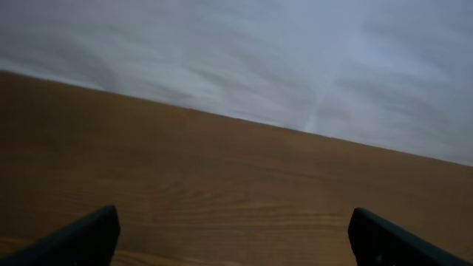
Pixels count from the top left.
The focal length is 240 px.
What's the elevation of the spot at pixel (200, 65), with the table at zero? The spot at pixel (200, 65) is 0.127 meters above the table.
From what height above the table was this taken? The lens's height over the table is 0.362 meters.
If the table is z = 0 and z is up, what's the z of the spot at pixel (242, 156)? Relative to the table, the height of the spot at pixel (242, 156) is 0.000 meters.
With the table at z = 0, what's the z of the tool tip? The fingertips are 0.277 meters off the table.
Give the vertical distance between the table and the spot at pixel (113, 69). Measured up from the table, the spot at pixel (113, 69) is at 0.068 meters.
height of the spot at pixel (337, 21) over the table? Relative to the table, the height of the spot at pixel (337, 21) is 0.294 meters.
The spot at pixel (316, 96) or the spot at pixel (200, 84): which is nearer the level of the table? The one that's lower is the spot at pixel (200, 84).
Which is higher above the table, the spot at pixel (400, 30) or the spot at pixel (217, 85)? Of the spot at pixel (400, 30) and the spot at pixel (217, 85), the spot at pixel (400, 30) is higher.
